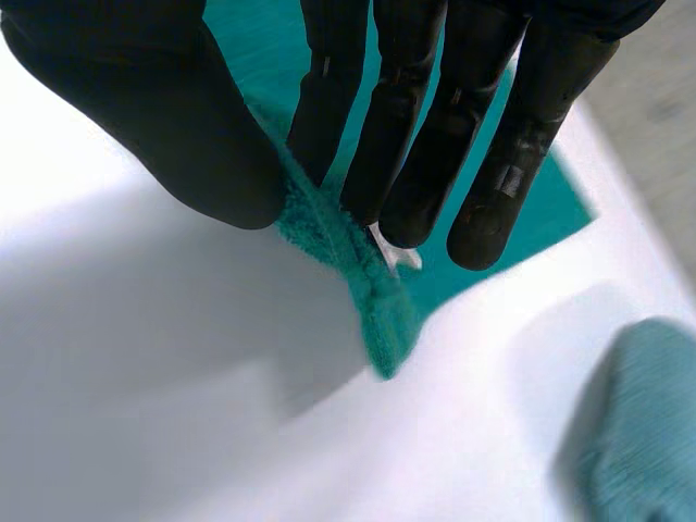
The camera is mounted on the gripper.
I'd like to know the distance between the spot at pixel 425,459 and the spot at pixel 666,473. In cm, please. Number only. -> 10.6
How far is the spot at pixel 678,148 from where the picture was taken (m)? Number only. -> 0.510
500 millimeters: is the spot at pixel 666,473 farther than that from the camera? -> No
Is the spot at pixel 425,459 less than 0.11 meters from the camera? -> No
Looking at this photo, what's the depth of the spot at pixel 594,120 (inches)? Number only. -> 22.2
